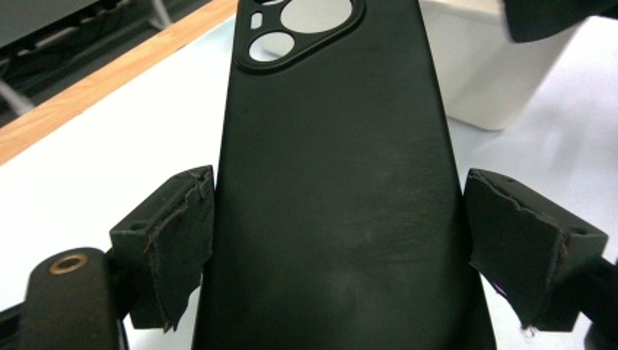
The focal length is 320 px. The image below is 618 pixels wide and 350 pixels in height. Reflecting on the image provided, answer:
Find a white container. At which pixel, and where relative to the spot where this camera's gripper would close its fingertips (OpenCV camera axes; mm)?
(497, 80), offset (122, -73, 106)

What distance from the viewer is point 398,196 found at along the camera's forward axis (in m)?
0.093

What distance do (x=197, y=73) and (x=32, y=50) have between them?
76.31 inches

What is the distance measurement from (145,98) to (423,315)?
13.44 inches

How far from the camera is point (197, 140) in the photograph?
0.286 metres

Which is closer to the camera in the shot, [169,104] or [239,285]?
[239,285]

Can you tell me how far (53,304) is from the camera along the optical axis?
4.9 centimetres

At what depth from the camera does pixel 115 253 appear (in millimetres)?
63

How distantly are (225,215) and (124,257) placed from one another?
0.122 ft

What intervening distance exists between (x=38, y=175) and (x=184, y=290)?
0.292 m

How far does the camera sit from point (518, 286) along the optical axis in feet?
0.234

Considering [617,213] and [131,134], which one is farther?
[131,134]

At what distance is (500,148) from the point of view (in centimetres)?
25.0

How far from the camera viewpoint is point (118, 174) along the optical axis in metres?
0.271

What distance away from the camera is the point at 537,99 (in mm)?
278

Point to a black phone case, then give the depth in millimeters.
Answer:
(335,191), 96 millimeters

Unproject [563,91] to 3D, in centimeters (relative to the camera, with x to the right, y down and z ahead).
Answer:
(22.8, -7.6, 28.1)

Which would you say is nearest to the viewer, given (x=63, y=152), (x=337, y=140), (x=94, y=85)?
(x=337, y=140)

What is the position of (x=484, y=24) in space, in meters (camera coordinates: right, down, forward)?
(0.110, -0.095, 0.196)
